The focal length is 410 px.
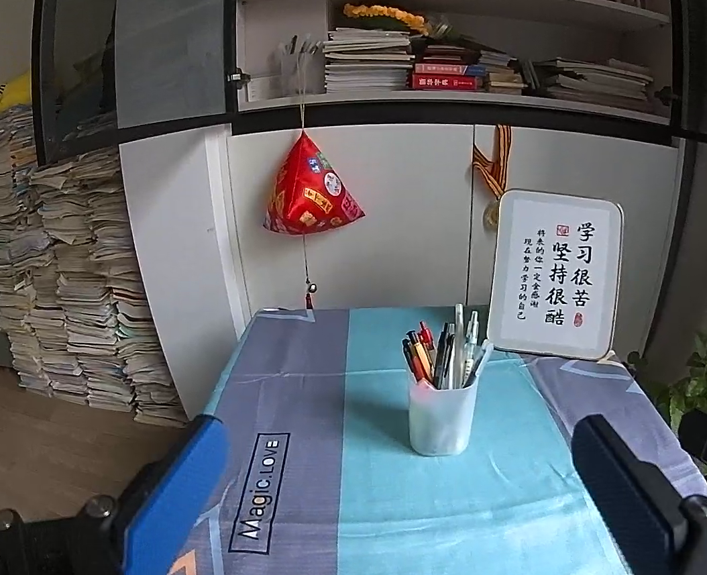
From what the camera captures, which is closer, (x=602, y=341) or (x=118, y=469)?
(x=602, y=341)

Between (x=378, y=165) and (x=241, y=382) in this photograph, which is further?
(x=378, y=165)

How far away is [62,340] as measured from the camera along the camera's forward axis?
1.16 meters

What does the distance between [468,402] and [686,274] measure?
85.8 centimetres

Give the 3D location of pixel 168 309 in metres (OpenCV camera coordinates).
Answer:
(-0.461, 0.051, 0.945)

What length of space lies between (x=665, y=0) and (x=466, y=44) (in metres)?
0.54

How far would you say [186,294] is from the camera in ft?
3.03

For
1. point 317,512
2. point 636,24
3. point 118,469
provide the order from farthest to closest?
point 118,469 > point 636,24 > point 317,512

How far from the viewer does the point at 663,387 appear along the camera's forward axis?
0.67 meters

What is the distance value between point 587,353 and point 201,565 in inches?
22.13

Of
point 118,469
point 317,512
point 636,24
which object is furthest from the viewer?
point 118,469

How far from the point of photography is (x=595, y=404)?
445 millimetres

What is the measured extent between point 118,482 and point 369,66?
1.27m

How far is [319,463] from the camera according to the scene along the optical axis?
1.348 ft

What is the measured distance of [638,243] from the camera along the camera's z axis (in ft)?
2.71

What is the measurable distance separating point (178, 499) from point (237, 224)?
0.87 metres

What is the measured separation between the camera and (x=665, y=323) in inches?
35.32

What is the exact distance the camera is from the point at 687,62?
0.61 meters

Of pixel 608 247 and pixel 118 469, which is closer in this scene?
pixel 608 247

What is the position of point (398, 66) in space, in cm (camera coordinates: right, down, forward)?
(8.4, -47.0, 78.2)

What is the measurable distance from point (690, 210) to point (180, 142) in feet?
3.99

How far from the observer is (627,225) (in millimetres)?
814

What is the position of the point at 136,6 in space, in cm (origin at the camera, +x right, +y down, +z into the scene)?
(-50.8, -62.2, 66.5)
